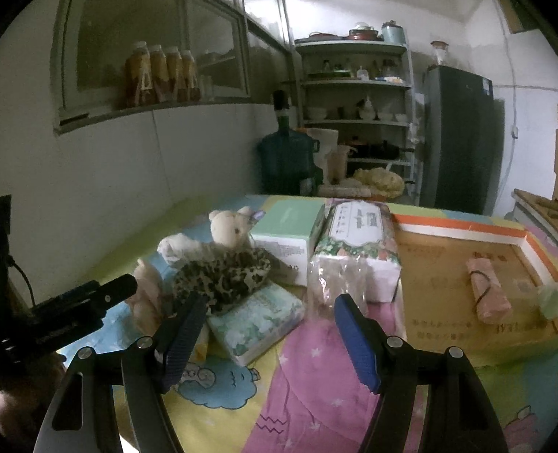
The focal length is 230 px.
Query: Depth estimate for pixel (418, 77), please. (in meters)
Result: 1.489 meters
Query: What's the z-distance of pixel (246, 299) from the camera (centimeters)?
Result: 19.4 centimeters
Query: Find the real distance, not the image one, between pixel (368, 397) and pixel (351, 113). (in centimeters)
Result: 204.8 centimeters
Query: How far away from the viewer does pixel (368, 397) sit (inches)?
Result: 4.8 inches
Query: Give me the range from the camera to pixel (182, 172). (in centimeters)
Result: 56.9 centimeters
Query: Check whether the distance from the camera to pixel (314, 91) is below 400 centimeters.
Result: yes
